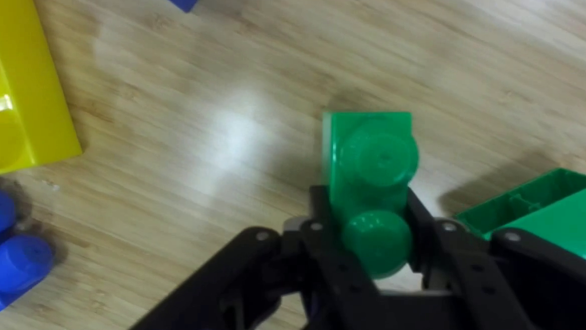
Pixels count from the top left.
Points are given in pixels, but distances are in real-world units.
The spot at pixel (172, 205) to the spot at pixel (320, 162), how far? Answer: Approx. 86 millimetres
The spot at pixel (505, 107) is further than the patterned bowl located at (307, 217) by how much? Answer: Not in the image
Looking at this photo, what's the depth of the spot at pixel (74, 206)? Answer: Approx. 207 millimetres
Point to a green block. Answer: (377, 134)
